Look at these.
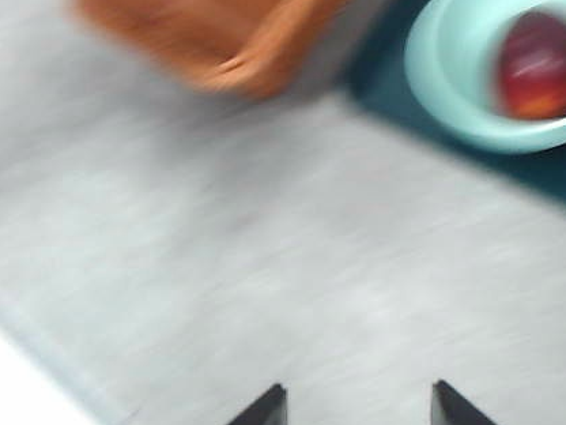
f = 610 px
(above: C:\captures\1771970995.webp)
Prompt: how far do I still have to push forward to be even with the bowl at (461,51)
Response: 286 mm.

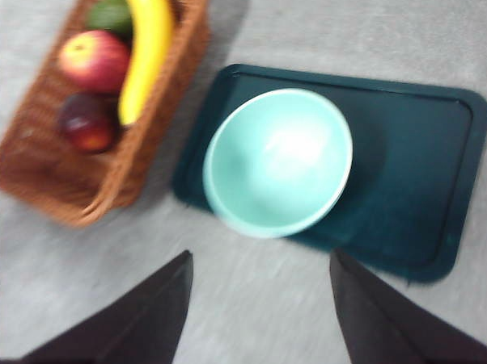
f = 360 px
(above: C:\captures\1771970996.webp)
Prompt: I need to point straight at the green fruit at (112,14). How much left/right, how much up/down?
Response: Left 164 mm, then up 91 mm.

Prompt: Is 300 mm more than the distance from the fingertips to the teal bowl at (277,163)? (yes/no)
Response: Yes.

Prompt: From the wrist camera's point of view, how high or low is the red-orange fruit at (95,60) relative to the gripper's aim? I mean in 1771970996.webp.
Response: Up 44 mm.

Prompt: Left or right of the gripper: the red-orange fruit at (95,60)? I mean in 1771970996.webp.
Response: Left.

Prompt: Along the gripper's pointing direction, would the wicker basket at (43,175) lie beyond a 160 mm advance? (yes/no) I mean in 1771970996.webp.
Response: Yes.

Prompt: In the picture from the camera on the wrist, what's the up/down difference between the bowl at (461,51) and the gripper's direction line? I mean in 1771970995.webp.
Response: Up 53 mm.

